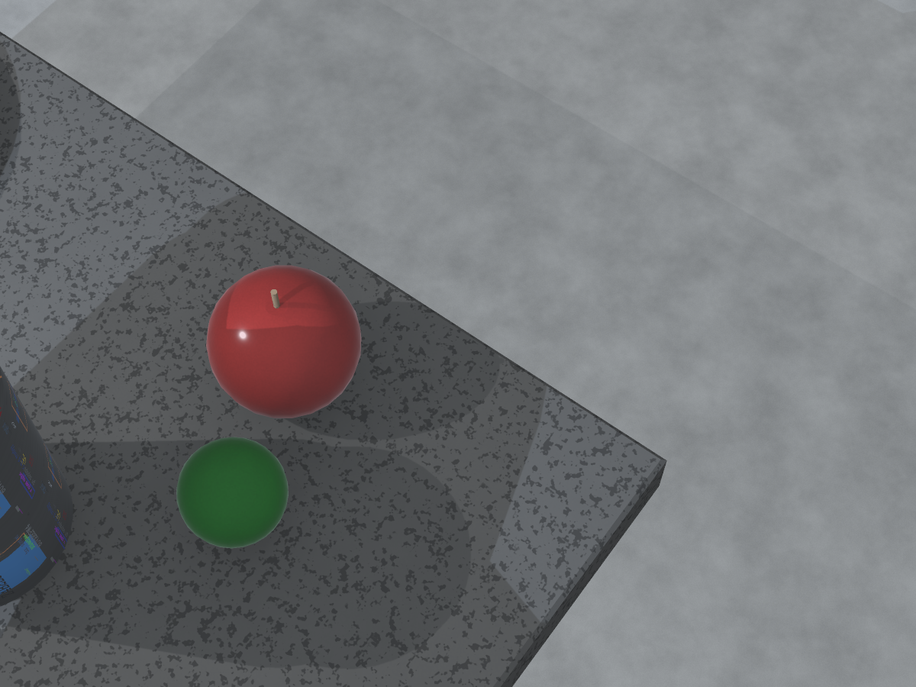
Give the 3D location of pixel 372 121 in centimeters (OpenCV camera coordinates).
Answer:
(-9.4, -24.2, 157.8)

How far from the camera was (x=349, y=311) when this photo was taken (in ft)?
1.891

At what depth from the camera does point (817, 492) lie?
1.365 meters

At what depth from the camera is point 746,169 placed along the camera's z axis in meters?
1.547

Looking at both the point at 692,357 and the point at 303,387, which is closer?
the point at 303,387

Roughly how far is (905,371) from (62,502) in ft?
3.465

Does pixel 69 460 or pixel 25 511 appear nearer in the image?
pixel 25 511

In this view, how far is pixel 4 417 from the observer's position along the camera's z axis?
1.593 ft

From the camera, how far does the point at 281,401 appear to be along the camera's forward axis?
56.5 centimetres

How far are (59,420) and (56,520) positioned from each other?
2.41 inches

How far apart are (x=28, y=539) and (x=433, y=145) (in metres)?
1.078

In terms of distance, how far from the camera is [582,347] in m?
1.441

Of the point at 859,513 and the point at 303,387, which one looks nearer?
the point at 303,387

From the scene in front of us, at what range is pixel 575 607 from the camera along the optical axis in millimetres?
1310

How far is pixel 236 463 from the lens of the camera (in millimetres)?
543

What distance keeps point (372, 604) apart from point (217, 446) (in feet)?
0.281

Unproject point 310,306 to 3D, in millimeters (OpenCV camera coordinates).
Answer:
(-57, -14, 561)
